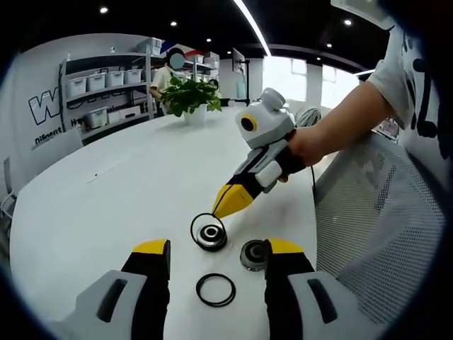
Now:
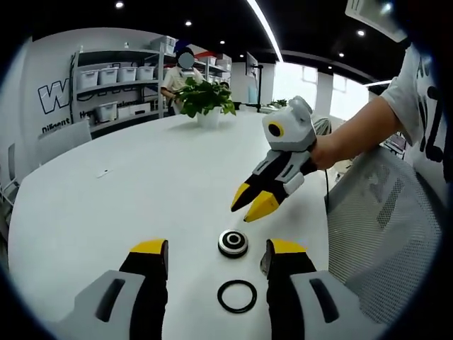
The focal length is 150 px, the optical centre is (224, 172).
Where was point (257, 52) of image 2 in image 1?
[245, 48]
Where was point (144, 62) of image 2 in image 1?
[132, 65]
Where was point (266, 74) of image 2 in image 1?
[254, 69]
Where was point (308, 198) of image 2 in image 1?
[296, 190]
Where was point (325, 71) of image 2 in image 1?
[314, 63]
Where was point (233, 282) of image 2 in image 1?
[211, 275]
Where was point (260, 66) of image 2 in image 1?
[246, 62]
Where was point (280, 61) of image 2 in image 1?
[268, 55]
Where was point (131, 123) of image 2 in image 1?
[121, 127]
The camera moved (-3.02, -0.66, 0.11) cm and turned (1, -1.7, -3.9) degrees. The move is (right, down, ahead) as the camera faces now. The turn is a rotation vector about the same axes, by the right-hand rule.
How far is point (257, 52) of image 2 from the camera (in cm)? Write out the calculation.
Same point in image 1: (245, 48)
Lens distortion: too large to triangulate
Depth ≈ 396.4 cm
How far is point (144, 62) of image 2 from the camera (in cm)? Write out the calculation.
Same point in image 1: (132, 65)
Lens distortion: too large to triangulate
Depth ≈ 190.1 cm
